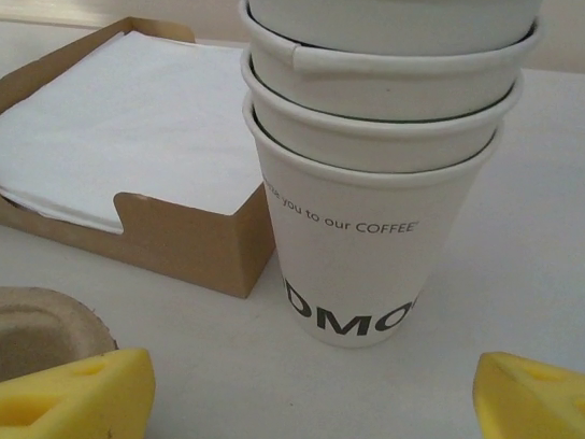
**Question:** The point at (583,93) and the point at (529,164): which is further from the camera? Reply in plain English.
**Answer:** My answer is the point at (583,93).

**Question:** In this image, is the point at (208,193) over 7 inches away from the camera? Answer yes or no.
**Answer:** Yes

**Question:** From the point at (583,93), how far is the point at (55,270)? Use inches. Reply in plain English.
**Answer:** Approximately 17.9 inches.

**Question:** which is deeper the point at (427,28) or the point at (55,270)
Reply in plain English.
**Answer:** the point at (55,270)

